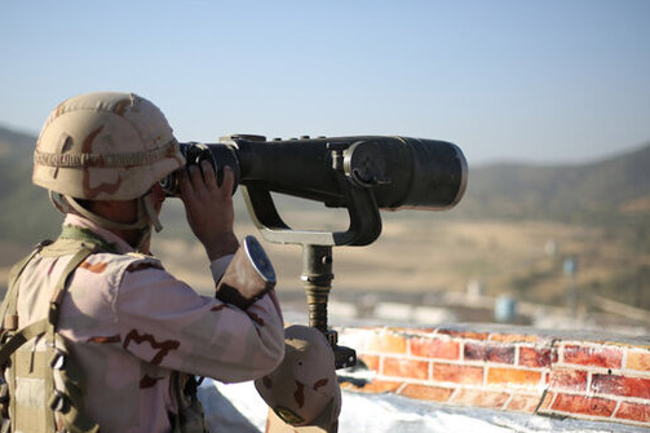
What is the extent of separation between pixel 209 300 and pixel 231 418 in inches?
75.1

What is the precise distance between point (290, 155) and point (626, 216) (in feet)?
168

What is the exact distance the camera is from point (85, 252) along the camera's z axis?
1.48m

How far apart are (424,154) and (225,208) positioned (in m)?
0.75

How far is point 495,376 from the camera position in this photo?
2.89 meters

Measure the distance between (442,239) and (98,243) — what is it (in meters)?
46.3

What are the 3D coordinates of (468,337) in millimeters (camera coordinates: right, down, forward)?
(592, 502, 2964)

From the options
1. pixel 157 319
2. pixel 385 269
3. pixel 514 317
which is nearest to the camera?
pixel 157 319

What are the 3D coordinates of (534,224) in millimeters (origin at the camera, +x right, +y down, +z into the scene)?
(14552, 557, 50409)

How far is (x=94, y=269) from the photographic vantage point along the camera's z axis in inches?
56.5

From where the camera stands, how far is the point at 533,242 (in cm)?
4487

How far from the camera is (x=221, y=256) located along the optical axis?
1.59 metres

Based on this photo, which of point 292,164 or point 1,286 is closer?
point 292,164

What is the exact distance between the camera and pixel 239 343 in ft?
4.68

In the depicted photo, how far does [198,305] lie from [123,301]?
15cm

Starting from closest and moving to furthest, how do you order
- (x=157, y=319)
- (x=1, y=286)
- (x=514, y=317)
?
(x=157, y=319)
(x=514, y=317)
(x=1, y=286)

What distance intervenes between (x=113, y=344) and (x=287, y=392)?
504 millimetres

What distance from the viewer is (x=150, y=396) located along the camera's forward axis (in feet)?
4.91

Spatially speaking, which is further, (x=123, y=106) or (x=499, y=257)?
(x=499, y=257)

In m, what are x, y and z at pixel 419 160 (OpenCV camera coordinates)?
(0.27, -0.16, 2.11)

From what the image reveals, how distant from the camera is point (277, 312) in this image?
5.05 feet

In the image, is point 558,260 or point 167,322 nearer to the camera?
point 167,322

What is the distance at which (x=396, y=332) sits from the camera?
123 inches
